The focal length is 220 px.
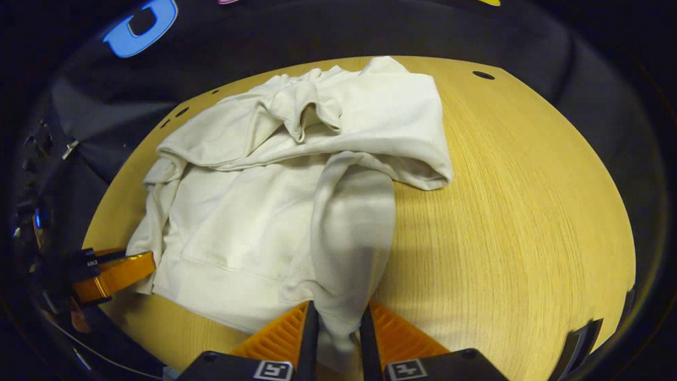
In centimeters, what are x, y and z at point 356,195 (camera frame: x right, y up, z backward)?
(1.5, -0.5, -17.9)

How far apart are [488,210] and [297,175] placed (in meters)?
0.191

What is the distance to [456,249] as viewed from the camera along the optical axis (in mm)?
149

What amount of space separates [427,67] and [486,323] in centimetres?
53.7

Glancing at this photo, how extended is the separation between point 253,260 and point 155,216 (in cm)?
17.3

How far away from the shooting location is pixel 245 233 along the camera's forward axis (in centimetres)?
18.7

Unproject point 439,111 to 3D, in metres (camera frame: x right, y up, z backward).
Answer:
(0.120, 0.109, -0.226)

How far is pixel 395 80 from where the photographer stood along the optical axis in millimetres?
266

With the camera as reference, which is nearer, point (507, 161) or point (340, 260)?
point (340, 260)

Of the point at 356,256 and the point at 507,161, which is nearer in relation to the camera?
the point at 356,256

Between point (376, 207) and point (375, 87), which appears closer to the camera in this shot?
point (376, 207)

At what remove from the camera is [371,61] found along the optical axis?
0.278m

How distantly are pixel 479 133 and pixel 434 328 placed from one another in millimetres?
253

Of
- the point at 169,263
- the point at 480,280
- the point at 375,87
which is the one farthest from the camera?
the point at 375,87

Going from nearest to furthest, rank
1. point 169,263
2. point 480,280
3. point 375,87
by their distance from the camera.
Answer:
point 480,280 < point 169,263 < point 375,87

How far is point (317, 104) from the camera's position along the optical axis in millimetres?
194

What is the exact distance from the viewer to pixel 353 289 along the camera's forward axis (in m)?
0.134

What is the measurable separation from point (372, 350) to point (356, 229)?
10.2cm

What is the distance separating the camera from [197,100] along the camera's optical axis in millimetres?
560

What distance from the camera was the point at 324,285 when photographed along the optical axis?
0.453 ft

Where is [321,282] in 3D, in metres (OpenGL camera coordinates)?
(-0.012, -0.072, -0.140)

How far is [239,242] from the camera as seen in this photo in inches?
7.16

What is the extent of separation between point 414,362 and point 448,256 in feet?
0.355
